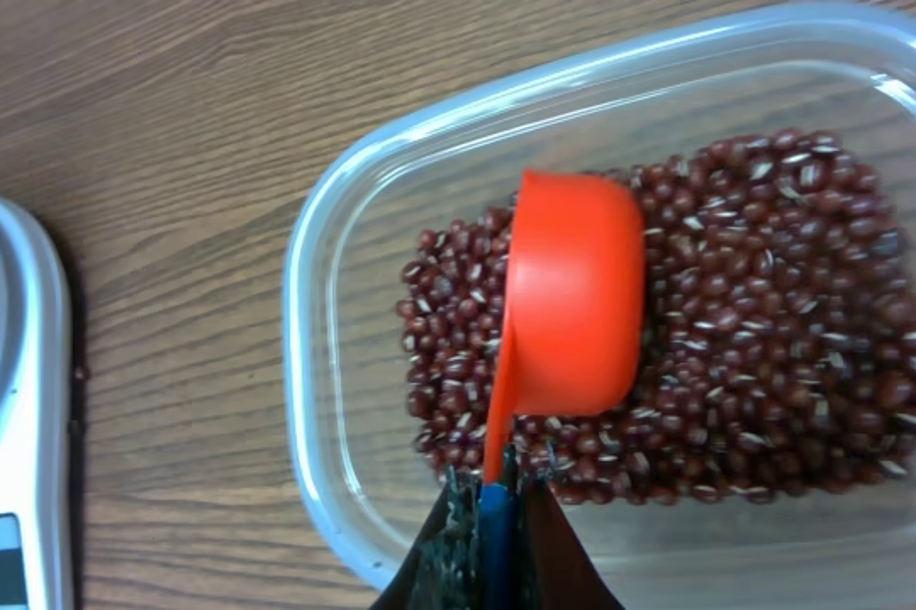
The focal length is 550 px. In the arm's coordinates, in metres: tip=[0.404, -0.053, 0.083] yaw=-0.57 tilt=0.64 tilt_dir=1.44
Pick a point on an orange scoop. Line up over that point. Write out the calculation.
Orange scoop: at (572, 319)
Where the gripper would land: (580, 458)
Error right in the image ≈ 0.007 m
Error up in the image ≈ 0.033 m
Image right, in the arm's axes = (cos(yaw), sin(yaw)) = (cos(-0.57), sin(-0.57)) = (0.842, -0.540)
Image up, in the arm's axes = (-sin(yaw), cos(yaw)) = (0.540, 0.842)
Move = error right · image right + error up · image up = 0.007 · (0.842, -0.540) + 0.033 · (0.540, 0.842) = (0.024, 0.024) m
Goal = tip + move = (0.404, -0.053) + (0.024, 0.024) = (0.428, -0.029) m
Distance to move = √(0.024² + 0.024²) = 0.034 m
Lined up before the move (within 0.02 m)? 0.034 ≥ 0.02, so no
